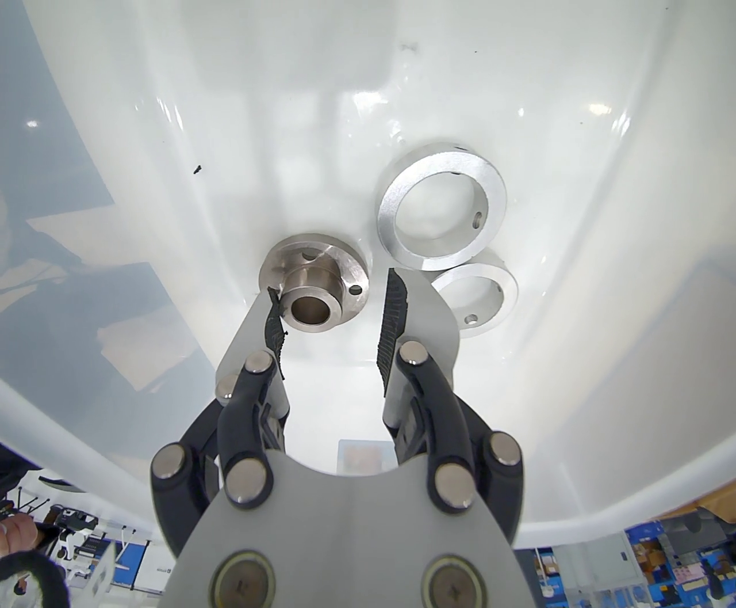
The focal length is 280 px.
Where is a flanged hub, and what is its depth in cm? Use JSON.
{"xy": [313, 290], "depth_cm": 11.7}
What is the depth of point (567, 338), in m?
0.173
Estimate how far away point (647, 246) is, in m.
0.128
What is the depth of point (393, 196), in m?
0.104
